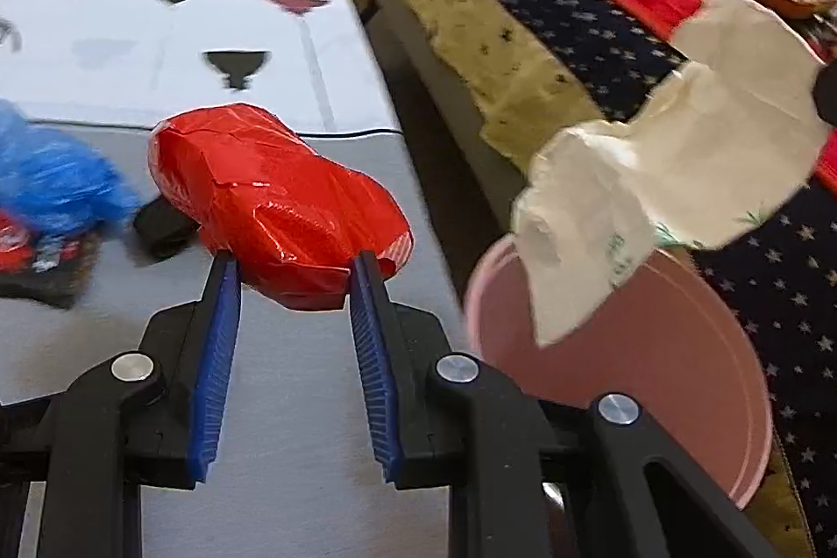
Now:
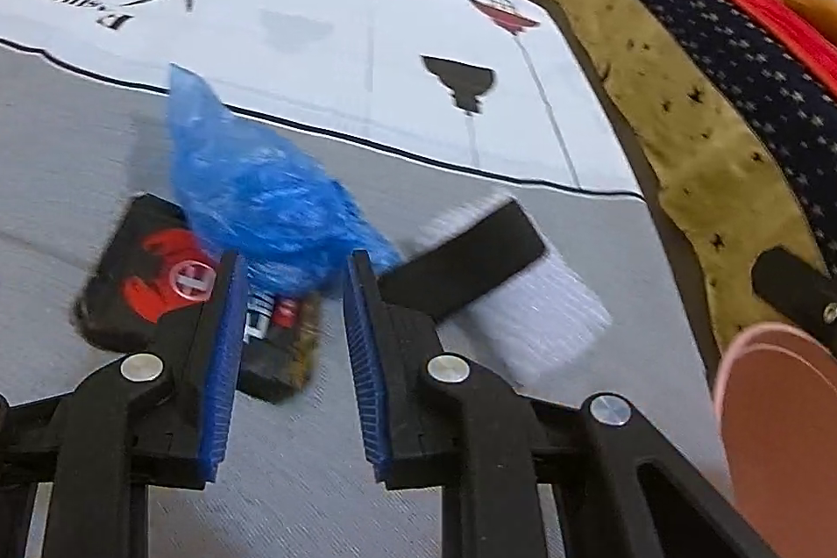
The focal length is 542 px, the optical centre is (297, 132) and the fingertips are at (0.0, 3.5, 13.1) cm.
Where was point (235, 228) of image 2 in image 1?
[22, 196]
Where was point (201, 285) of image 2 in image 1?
[14, 240]
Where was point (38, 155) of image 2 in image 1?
out of view
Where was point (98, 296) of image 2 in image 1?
out of view
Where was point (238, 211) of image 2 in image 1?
[23, 184]
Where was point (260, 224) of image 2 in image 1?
[40, 190]
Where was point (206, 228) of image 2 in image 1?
[5, 200]
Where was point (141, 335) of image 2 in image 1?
out of view
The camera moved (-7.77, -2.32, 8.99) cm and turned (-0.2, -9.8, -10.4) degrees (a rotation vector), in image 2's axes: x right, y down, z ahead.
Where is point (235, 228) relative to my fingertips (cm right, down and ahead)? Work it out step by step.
Same point in image 1: (22, 196)
Lens distortion: too large to triangulate
Estimated depth ≈ 17.7 cm
Right of the camera = (x - centre x) * depth / focal length = (235 - 297) * 17.7 / 542 = -2.0 cm
Down from the camera = (y - centre y) * depth / focal length = (228 - 132) * 17.7 / 542 = 3.1 cm
Offset = (right, down, depth) - fingertips = (-2.0, 3.1, 17.7) - (0.0, 3.5, 13.1) = (-2.0, -0.4, 4.6) cm
Between the fingers? no
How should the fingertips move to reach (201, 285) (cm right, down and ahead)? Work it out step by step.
Same point in image 1: (14, 240)
Lens distortion: noticeable, but triangulation still works here
With the camera's turn undone = (14, 240) rotated by (0.2, 9.8, 10.4) degrees = (110, 189)
Disparity in y = 189 - 285 = -96 px
Pixels from centre = 189 - 132 = 57 px
Depth = (focal length * move down - pixels from centre * move ahead) / disparity = (542 * (-2.32) - 57 * 8.99) / (-96) = (-1257.44 - 512.43) / (-96) = -1769.87 / (-96) = 18.4 cm
Right of the camera ≈ -3.4 cm
Down from the camera ≈ 5.4 cm
Offset = (right, down, depth) - fingertips = (-3.4, 5.4, 18.4) - (0.0, 3.5, 13.1) = (-3.4, 1.9, 5.3) cm
Between the fingers? no
